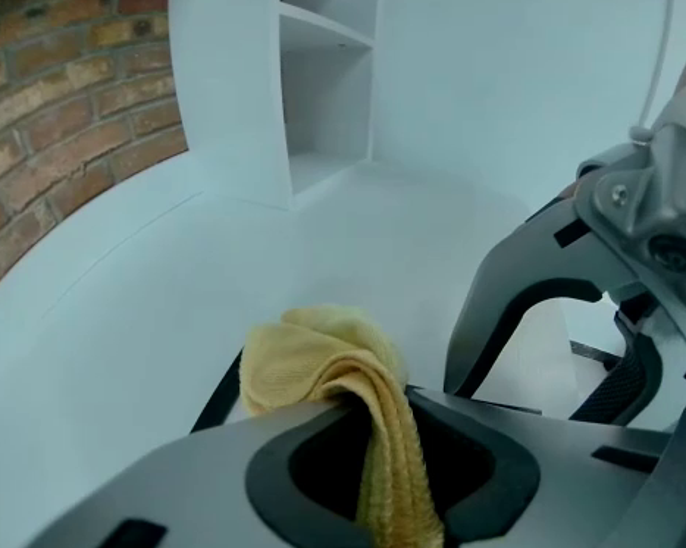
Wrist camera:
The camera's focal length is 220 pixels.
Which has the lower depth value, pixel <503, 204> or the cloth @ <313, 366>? cloth @ <313, 366>
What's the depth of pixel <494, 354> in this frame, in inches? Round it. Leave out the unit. 3
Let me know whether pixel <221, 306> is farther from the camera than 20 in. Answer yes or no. no
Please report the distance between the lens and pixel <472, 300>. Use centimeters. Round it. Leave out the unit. 8
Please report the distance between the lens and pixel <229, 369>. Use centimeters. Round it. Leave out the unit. 14
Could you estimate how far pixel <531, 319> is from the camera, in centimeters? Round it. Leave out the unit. 16
